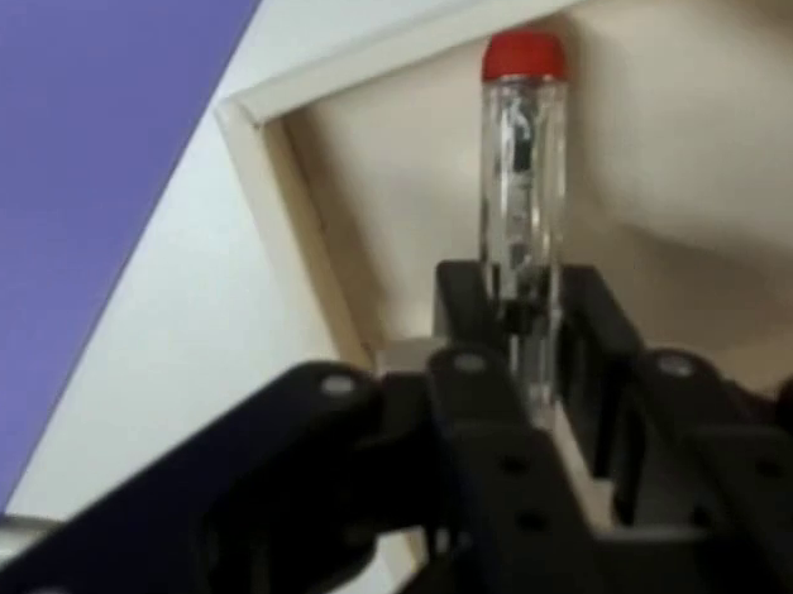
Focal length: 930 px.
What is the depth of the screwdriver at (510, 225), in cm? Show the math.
Actual size: about 1.5 cm
Edges: (480, 225), (562, 227)
Size in pixels = sqrt((562 - 480)^2 + (227 - 225)^2) = 82 px
Distance = focal length * actual size / size in pixels = 930 * 1.5 / 82 = 17.0 cm
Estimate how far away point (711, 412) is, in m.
0.12
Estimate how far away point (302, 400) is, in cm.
11.7
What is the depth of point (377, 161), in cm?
20.0
